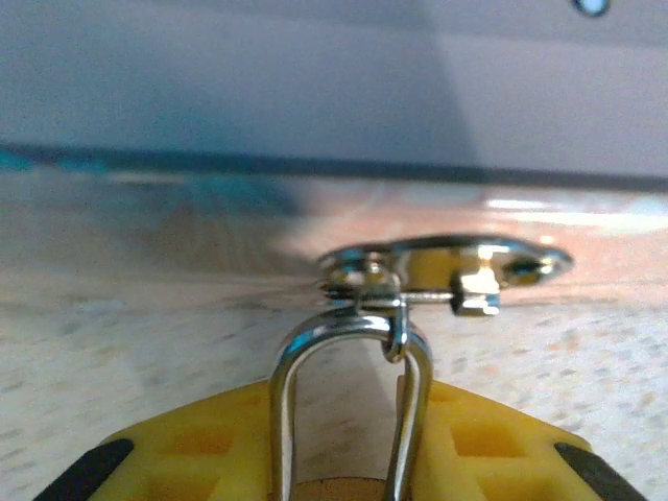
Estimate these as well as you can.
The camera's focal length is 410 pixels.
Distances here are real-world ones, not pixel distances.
### How distant is pixel x=303, y=397 from pixel x=619, y=385? Answer in a sentence.
The Euclidean distance from pixel x=619, y=385 to pixel x=303, y=397 measures 0.090 m.

### Tell me the distance between pixel x=117, y=375 and pixel x=58, y=324. Answer in a sentence.
In the real scene, pixel x=117, y=375 and pixel x=58, y=324 are separated by 0.020 m, point to point.

### For this image, determine the depth of pixel x=303, y=397. Answer in a sentence.
In camera coordinates, pixel x=303, y=397 has a depth of 0.103 m.

### depth of pixel x=58, y=324
Answer in a sentence.
The range from the camera to pixel x=58, y=324 is 0.101 m.

### Give me the depth of pixel x=619, y=385. Answer in a sentence.
The depth at pixel x=619, y=385 is 0.114 m.

### need distance pixel x=538, y=387 to pixel x=270, y=348
Answer in a sentence.
The direct distance between pixel x=538, y=387 and pixel x=270, y=348 works out to 0.074 m.

### the depth at pixel x=330, y=353? Answer in a sentence.
The camera is separated from pixel x=330, y=353 by 0.107 m.

